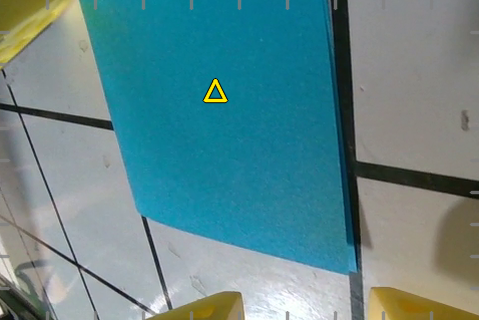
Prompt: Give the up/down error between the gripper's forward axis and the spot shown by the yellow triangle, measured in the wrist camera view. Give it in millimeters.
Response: up by 42 millimeters

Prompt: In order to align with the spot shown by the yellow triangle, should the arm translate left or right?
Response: left

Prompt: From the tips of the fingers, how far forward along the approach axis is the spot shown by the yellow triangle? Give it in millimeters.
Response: about 39 millimeters

